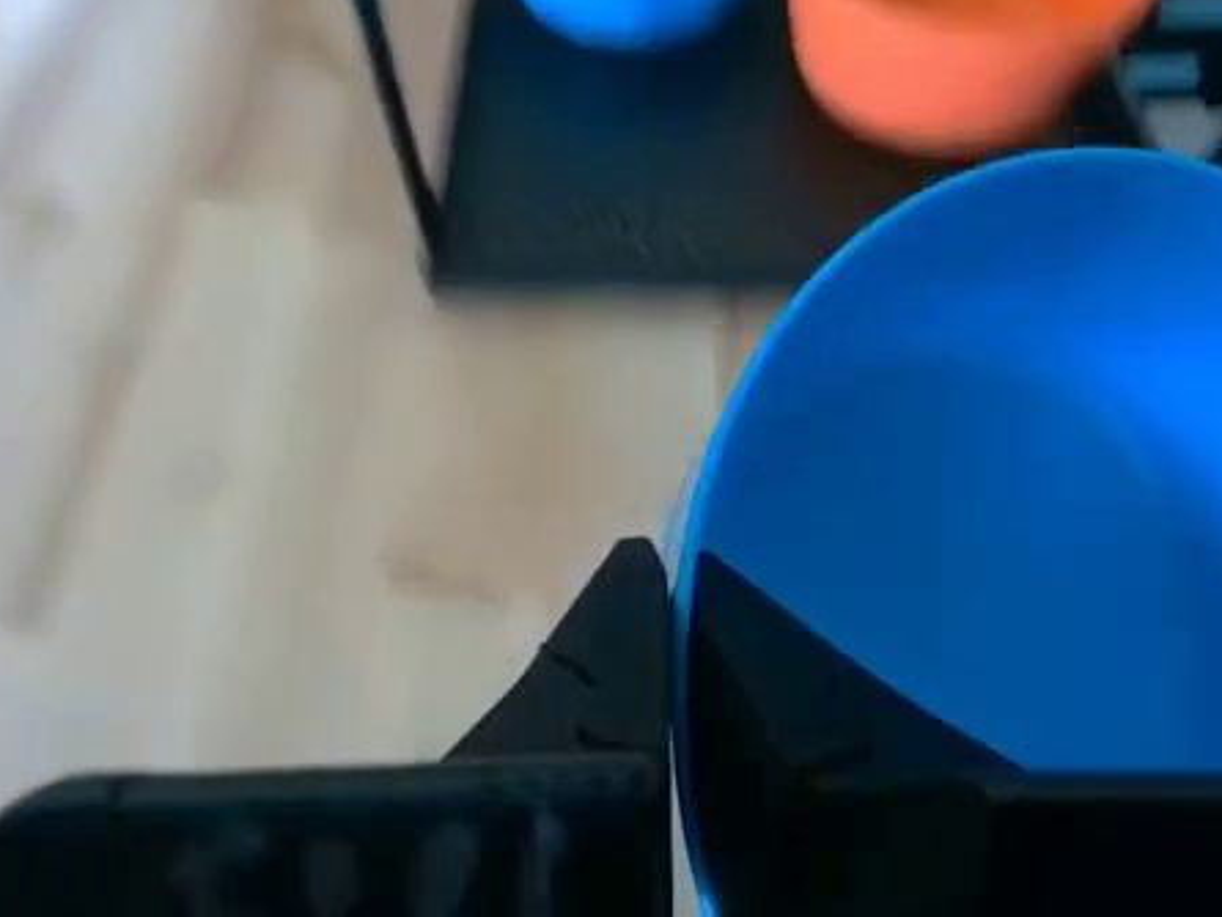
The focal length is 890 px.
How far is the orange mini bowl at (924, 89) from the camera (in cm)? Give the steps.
Real span ≈ 9.9 cm
Edges: (794, 42), (1119, 42)
Apparent span = 1119 − 794 = 325 px
Depth = focal length × real span ÷ apparent span = 890 × 9.9 ÷ 325 = 27.1 cm
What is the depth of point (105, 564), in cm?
23.9
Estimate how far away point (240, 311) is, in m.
0.28
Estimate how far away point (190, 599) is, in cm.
23.3
